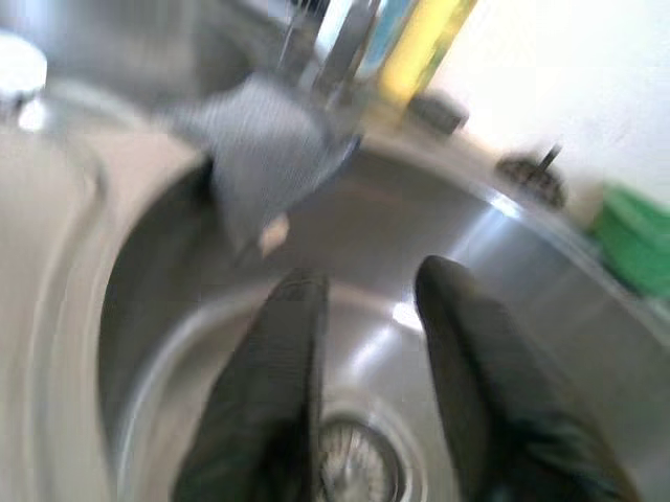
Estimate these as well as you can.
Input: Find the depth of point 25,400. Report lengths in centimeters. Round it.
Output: roughly 10 centimeters
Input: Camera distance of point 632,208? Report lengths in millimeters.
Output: roughly 379 millimeters
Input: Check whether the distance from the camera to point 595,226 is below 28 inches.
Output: yes
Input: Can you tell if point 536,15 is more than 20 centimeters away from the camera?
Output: yes
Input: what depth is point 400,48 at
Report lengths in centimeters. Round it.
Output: roughly 38 centimeters
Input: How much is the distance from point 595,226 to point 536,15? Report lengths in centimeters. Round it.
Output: roughly 19 centimeters
